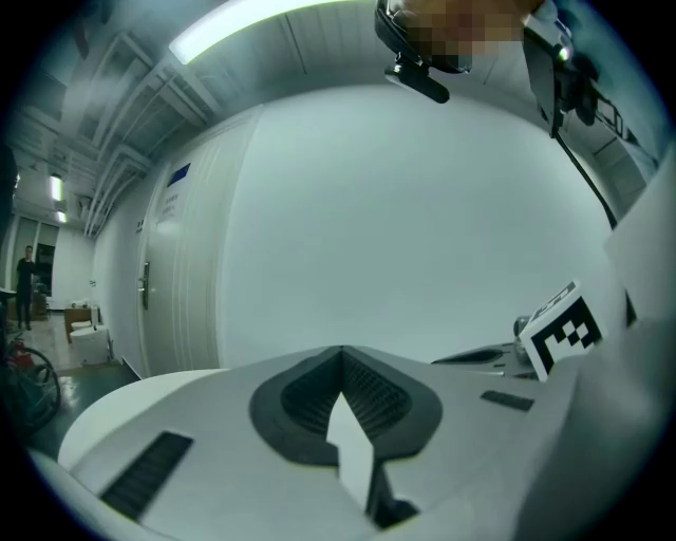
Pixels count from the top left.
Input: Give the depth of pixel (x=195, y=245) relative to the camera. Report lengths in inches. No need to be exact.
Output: Looks like 21 in.
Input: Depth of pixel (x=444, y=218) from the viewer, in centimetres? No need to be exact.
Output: Depth: 41 cm.
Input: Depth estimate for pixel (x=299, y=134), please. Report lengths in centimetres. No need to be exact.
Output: Approximately 51 cm.
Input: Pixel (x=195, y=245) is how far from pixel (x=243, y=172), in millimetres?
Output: Roughly 357 mm.
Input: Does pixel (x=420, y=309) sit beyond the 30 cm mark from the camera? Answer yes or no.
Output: yes
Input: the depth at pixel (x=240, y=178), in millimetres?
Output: Estimated at 521 mm.
